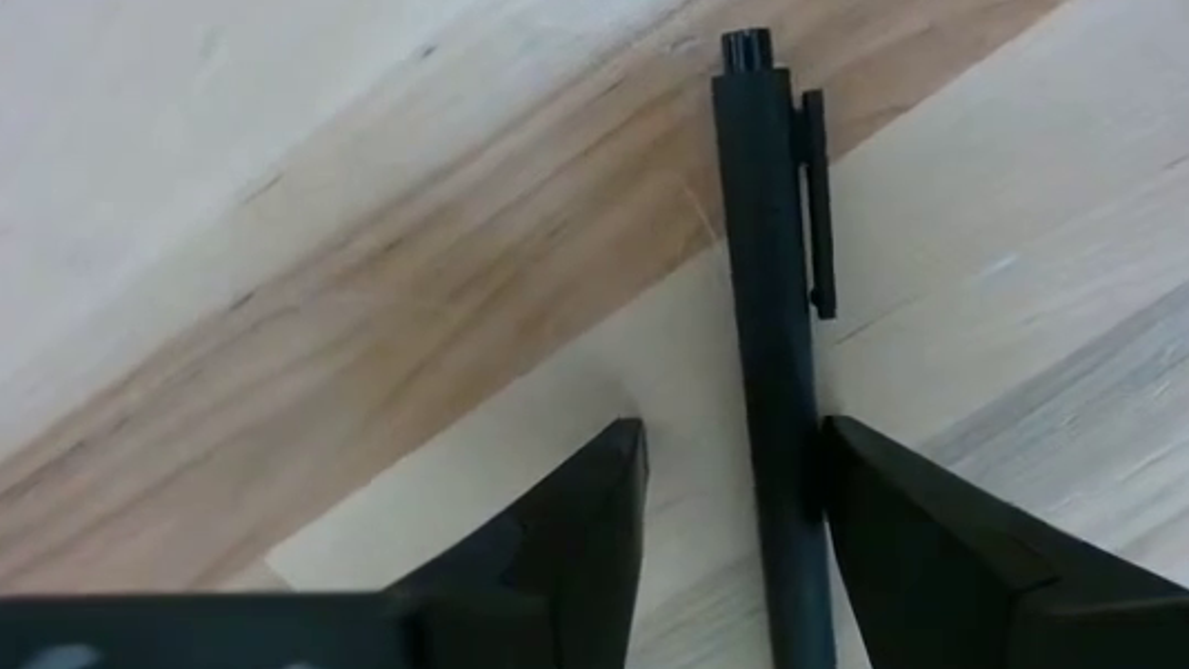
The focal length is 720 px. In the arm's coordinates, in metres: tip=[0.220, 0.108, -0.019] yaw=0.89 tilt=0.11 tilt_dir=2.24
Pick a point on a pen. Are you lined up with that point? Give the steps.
Pen: pixel (772, 363)
Going straight down, the gripper lands at: (729, 450)
Offset right in the picture ~ 0.004 m
Offset up in the picture ~ 0.017 m
Picture right, in the arm's axes = (cos(yaw), sin(yaw)) = (cos(0.89), sin(0.89)) = (0.629, 0.777)
Picture up, in the arm's axes = (-sin(yaw), cos(yaw)) = (-0.777, 0.629)
Move = offset right * picture right + offset up * picture up = 0.004 * (0.629, 0.777) + 0.017 * (-0.777, 0.629) = (-0.011, 0.014) m
Goal = tip + move = (0.220, 0.108) + (-0.011, 0.014) = (0.209, 0.122) m
Length of the move = sqrt((-0.011)**2 + 0.014**2) = 0.018 m
Lined up (within 0.02 m)? 0.018 < 0.02, so yes
